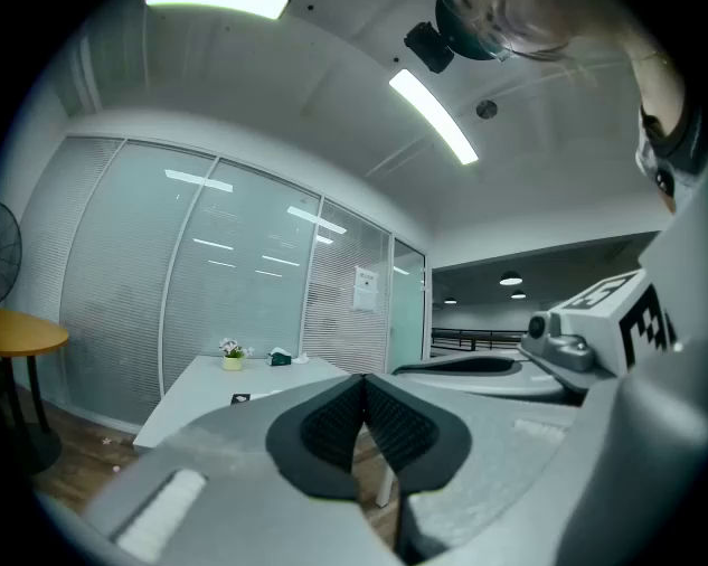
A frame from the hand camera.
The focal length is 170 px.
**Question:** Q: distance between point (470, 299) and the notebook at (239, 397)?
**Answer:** 5.393 m

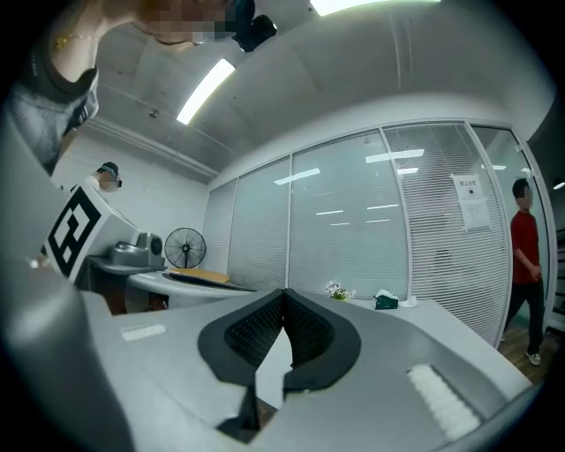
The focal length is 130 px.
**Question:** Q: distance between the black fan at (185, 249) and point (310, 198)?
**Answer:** 2.376 m

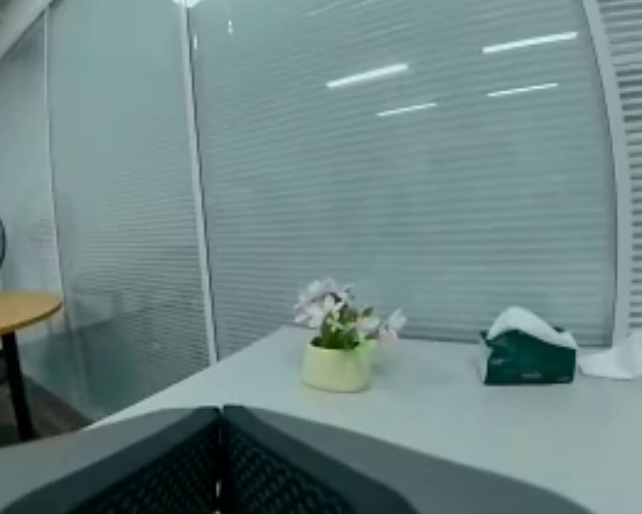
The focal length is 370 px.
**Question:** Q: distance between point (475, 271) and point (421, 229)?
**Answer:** 0.147 m

